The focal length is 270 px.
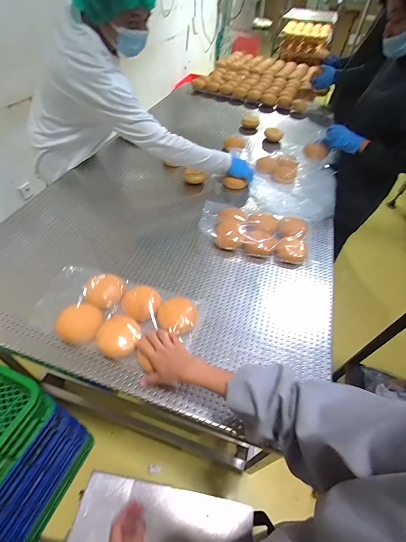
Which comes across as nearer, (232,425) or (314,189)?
(232,425)

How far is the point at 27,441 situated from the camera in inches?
30.14

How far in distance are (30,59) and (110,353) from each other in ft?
5.524

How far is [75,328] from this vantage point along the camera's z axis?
0.676m

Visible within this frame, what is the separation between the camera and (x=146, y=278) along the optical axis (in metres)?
0.791

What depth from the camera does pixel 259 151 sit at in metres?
1.372

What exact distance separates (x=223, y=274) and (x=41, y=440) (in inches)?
29.43

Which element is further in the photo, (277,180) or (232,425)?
(277,180)

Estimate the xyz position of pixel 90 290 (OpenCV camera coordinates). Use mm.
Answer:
(-283, 49, 684)

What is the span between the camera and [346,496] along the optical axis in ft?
0.929

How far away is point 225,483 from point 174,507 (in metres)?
0.869

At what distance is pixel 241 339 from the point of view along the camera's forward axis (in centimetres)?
66.9

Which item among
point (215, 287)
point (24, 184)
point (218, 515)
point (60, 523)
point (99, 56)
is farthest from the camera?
point (24, 184)

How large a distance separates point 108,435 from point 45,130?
132.5cm

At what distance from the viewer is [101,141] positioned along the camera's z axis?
1.035 metres

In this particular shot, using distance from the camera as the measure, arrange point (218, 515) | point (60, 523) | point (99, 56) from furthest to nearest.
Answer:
point (60, 523)
point (99, 56)
point (218, 515)

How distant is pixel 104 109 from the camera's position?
90.1 cm

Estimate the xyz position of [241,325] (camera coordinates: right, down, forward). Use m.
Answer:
(0.098, 0.139, 0.696)

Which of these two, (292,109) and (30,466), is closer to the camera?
(30,466)

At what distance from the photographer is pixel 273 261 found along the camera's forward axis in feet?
2.757

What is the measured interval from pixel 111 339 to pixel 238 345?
29.5cm

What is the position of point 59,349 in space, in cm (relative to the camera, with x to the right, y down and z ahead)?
(-33.0, 18.0, 63.0)

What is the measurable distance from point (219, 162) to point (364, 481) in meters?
1.025
